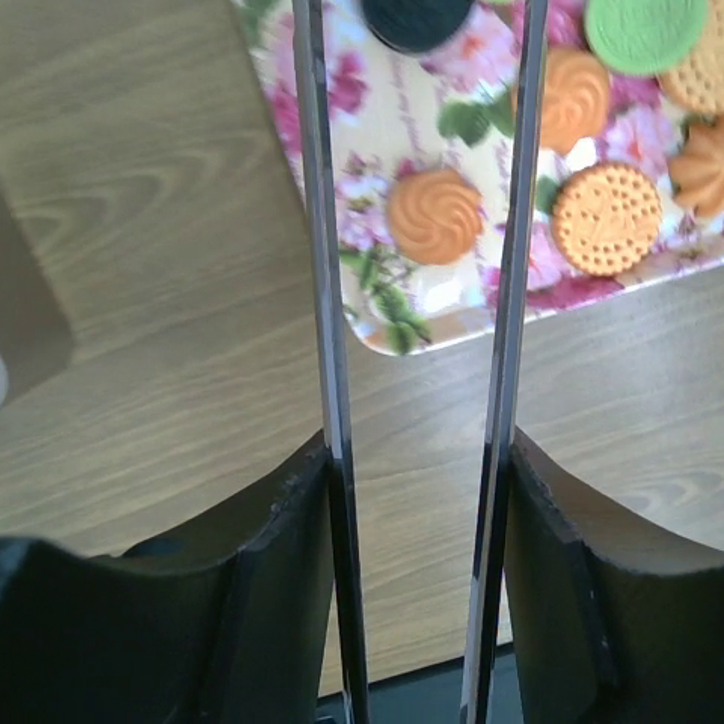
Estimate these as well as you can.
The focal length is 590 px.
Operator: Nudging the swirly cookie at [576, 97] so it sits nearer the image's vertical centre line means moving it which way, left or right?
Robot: left
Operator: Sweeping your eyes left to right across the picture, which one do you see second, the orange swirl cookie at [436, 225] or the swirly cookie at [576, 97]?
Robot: the swirly cookie
